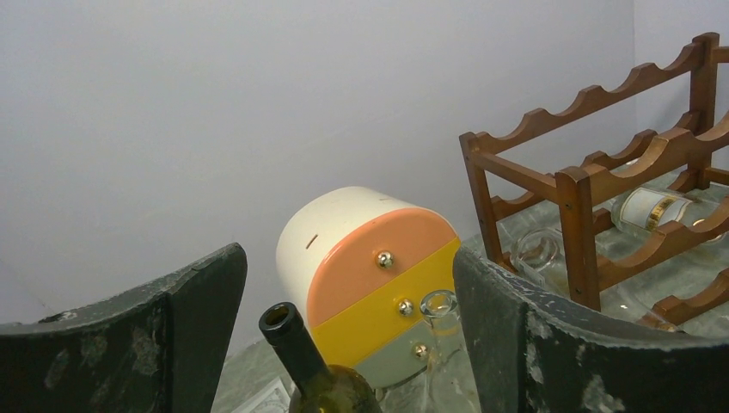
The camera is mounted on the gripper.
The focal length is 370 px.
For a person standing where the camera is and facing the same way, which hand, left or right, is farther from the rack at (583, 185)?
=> left
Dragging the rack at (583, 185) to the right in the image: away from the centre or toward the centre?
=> away from the centre
